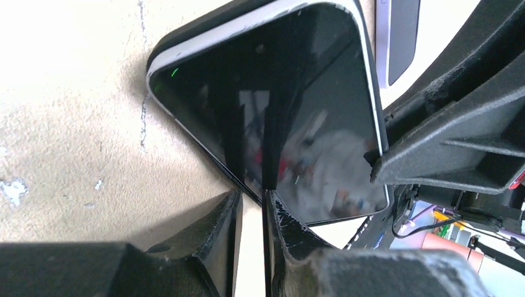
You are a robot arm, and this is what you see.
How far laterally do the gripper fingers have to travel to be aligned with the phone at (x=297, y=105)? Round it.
0.02 metres to the right, approximately.
